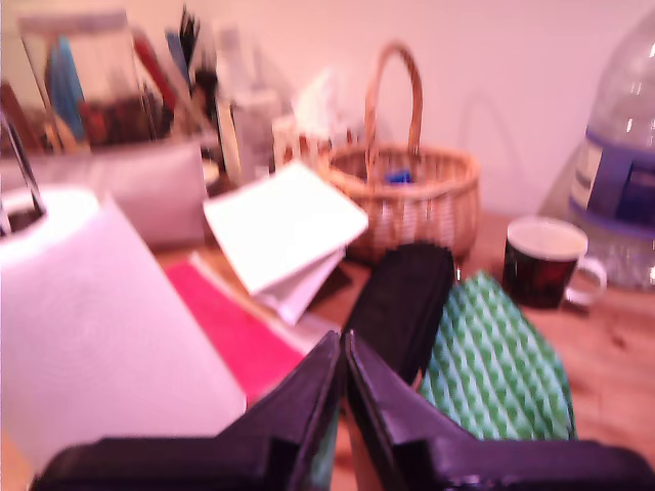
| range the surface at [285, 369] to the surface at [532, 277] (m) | 0.283 |
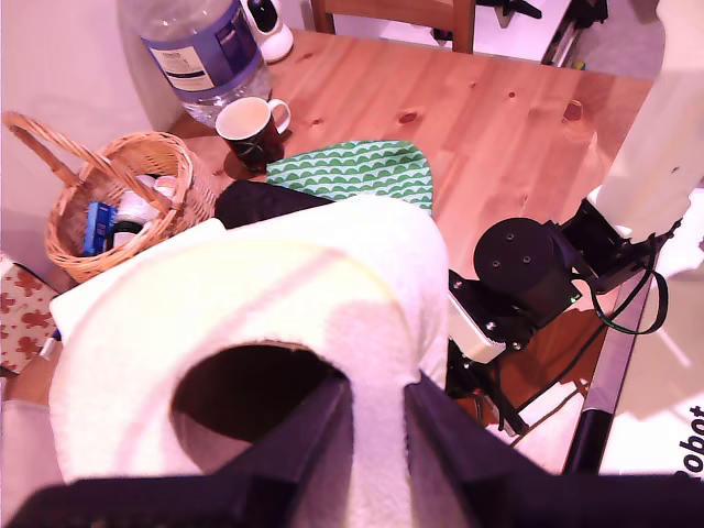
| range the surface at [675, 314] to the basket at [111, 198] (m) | 0.726 |
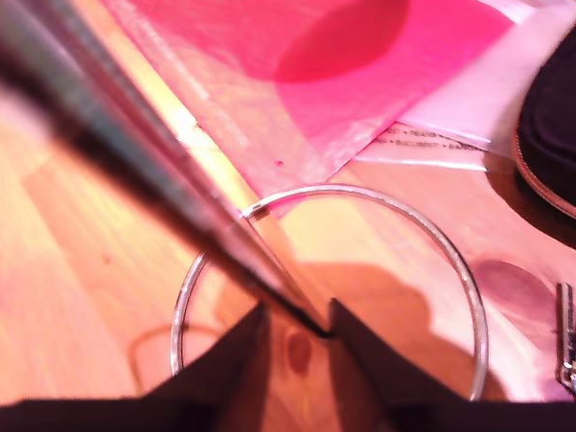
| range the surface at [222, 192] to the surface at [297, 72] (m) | 0.079 |
